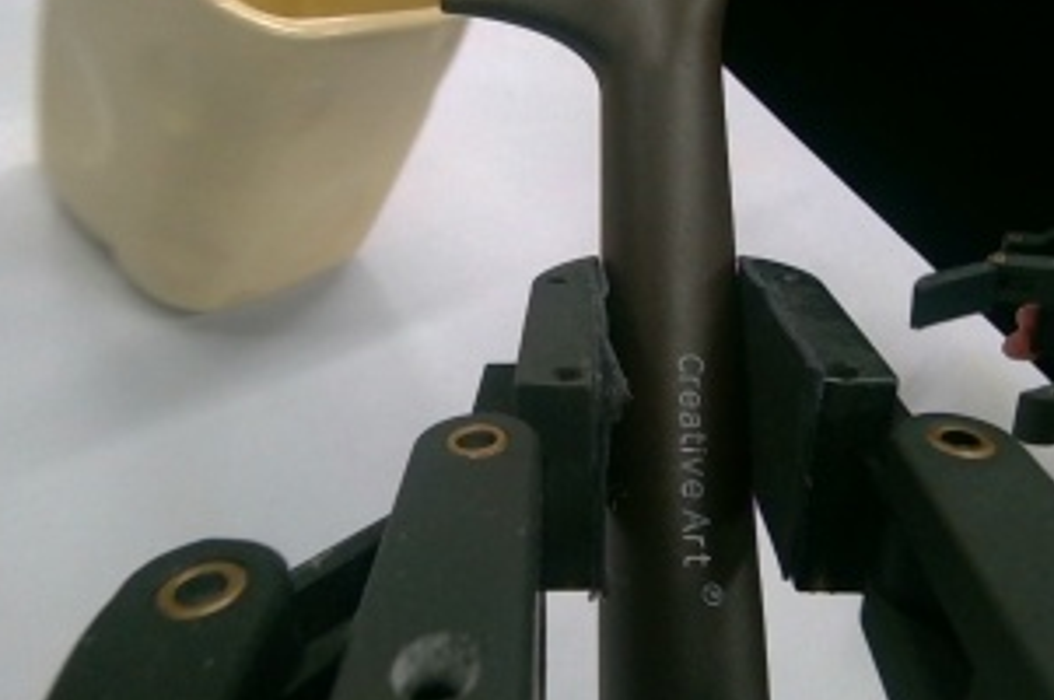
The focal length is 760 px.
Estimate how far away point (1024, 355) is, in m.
0.361
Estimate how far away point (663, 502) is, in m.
0.086
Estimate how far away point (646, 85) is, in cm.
10.4
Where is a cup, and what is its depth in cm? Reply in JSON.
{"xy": [225, 89], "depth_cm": 17.5}
